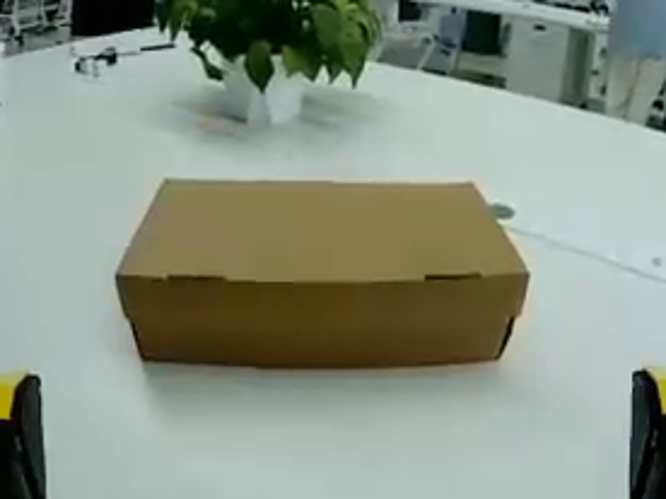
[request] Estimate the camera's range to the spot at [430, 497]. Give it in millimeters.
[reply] around 297 millimeters
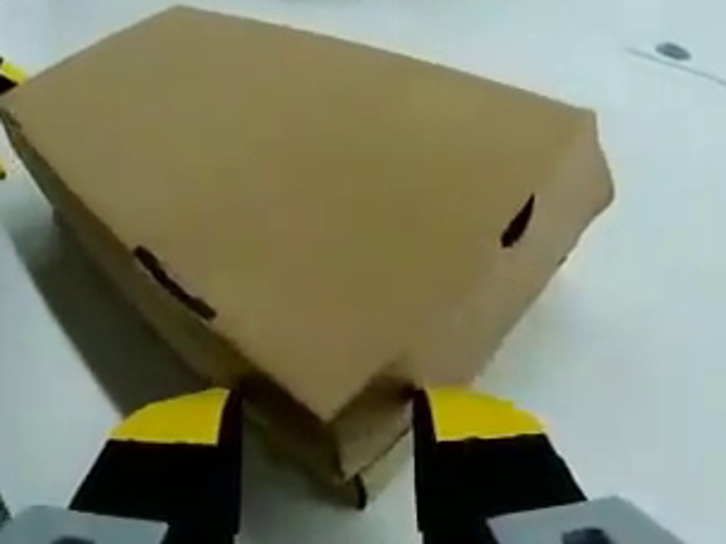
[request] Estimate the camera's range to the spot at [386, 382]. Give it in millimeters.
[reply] around 112 millimeters
